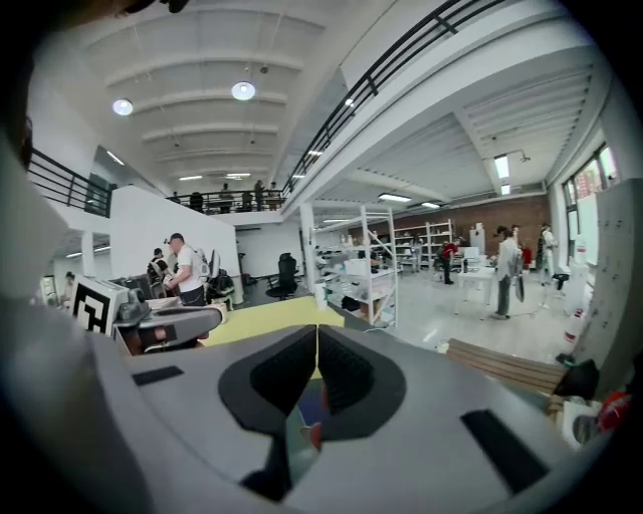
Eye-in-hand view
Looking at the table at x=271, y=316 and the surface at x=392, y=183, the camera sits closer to the table at x=271, y=316.
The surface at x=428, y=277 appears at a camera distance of 14.5 feet.
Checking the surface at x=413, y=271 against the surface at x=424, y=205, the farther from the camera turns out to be the surface at x=413, y=271.
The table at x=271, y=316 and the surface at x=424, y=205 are 18.0 feet apart.
